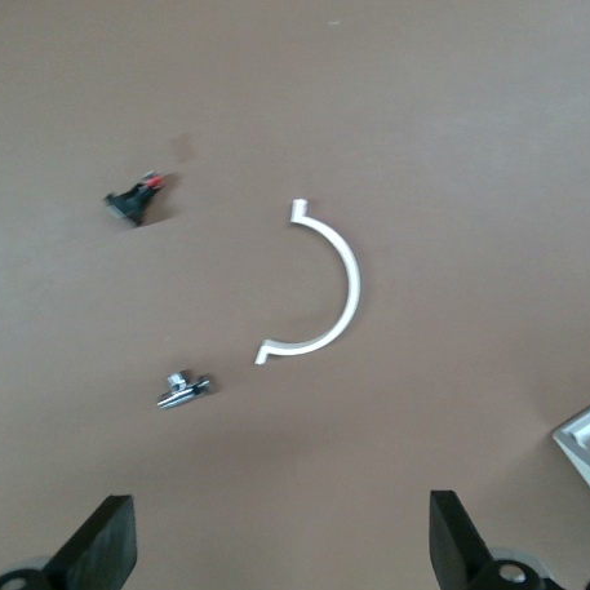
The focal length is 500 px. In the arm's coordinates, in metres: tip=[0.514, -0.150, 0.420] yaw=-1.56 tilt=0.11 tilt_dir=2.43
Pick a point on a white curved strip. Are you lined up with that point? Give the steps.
White curved strip: at (270, 347)
Spot straight below the gripper: (333, 307)
Error right in the image: about -0.075 m
Error up in the image: about -0.046 m
Image right, in the arm's axes = (cos(yaw), sin(yaw)) = (cos(-1.56), sin(-1.56)) = (0.011, -1.000)
Image up, in the arm's axes = (-sin(yaw), cos(yaw)) = (1.000, 0.011)
Move = error right * image right + error up * image up = -0.075 * (0.011, -1.000) + (-0.046) * (1.000, 0.011) = (-0.047, 0.074) m
Goal = tip + move = (0.514, -0.150) + (-0.047, 0.074) = (0.467, -0.076) m
Length of the move = sqrt((-0.047)^2 + 0.074^2) = 0.088 m
Lined up (within 0.02 m)? 0.088 >= 0.02, so no
